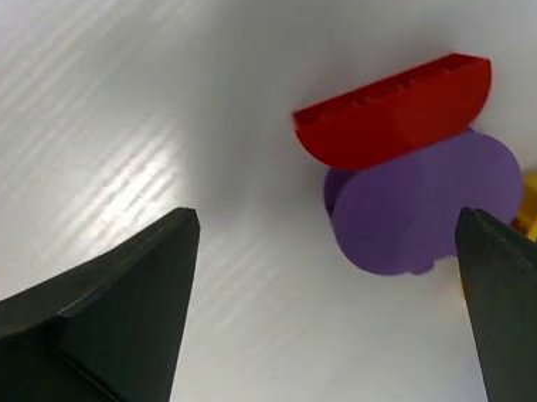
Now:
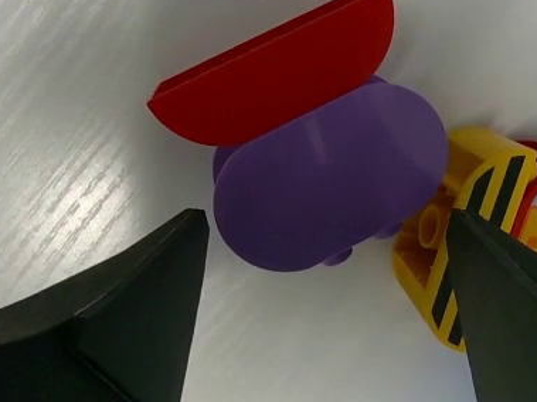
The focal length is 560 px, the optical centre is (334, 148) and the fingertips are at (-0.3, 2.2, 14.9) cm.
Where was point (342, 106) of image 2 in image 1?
[441, 148]
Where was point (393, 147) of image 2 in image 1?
[480, 185]
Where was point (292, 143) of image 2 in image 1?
[401, 173]
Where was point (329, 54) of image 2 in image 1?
[437, 107]
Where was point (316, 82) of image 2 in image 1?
[425, 128]
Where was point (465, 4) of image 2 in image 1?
out of view
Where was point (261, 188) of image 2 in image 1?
[374, 207]
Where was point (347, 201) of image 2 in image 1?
[439, 224]
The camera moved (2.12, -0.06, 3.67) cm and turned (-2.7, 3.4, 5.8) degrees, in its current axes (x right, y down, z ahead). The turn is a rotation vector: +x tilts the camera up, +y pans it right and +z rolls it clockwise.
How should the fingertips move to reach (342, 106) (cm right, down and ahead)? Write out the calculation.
In image 1: (441, 148)
Lens distortion: small
With the camera's turn undone = (441, 148) rotated by (2.7, -3.4, -5.8) degrees = (405, 113)
Parallax in x = 405 - 342 = 63 px
Pixels from centre = 405 - 334 = 71 px
Depth = (focal length * move right - pixels from centre * move ahead) / parallax = (560 * 2.12 - 71 * 3.67) / 63 = (1187.2 - 260.57) / 63 = 926.63 / 63 = 14.7 cm
Right of the camera = (x - centre x) * depth / focal length = (342 - 334) * 14.7 / 560 = 0.2 cm
Down from the camera = (y - centre y) * depth / focal length = (106 - 148) * 14.7 / 560 = -1.1 cm
Offset = (right, down, depth) - fingertips = (0.2, -1.1, 14.7) - (-0.3, 2.2, 14.9) = (0.5, -3.3, -0.2) cm
If I closed now, would that point be between the fingertips? no
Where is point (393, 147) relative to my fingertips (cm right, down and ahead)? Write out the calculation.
In image 1: (480, 185)
Lens distortion: small
With the camera's turn undone = (480, 185) rotated by (2.7, -3.4, -5.8) degrees = (446, 145)
Parallax in x = 446 - 393 = 53 px
Pixels from centre = 446 - 334 = 112 px
Depth = (focal length * move right - pixels from centre * move ahead) / parallax = (560 * 2.12 - 112 * 3.67) / 53 = (1187.2 - 411.04) / 53 = 776.16 / 53 = 14.6 cm
Right of the camera = (x - centre x) * depth / focal length = (393 - 334) * 14.6 / 560 = 1.5 cm
Down from the camera = (y - centre y) * depth / focal length = (147 - 148) * 14.6 / 560 = 0.0 cm
Offset = (right, down, depth) - fingertips = (1.5, 0.0, 14.6) - (-0.3, 2.2, 14.9) = (1.8, -2.2, -0.3) cm
If I closed now, would that point be between the fingertips? maybe
